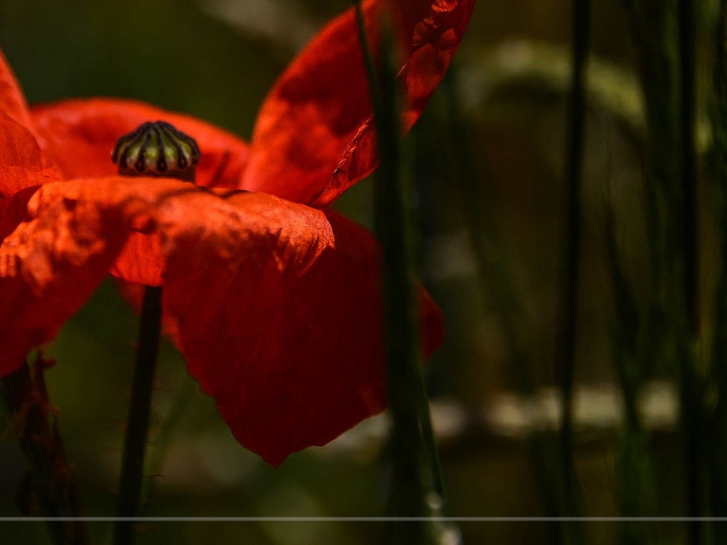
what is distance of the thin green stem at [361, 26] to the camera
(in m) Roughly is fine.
approx. 0.12 metres
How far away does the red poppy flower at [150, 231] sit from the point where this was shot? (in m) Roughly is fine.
approx. 0.12 metres
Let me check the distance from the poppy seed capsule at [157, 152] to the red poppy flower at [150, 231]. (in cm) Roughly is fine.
approx. 3 centimetres
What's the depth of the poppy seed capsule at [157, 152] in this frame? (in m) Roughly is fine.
approx. 0.16 metres
